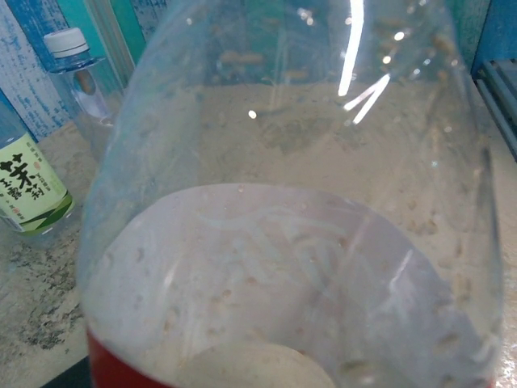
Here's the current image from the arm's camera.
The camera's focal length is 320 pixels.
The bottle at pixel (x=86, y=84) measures 2.1 inches across.
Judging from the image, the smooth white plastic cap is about 1.3 inches long.
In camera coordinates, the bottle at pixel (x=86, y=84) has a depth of 11.8 inches.
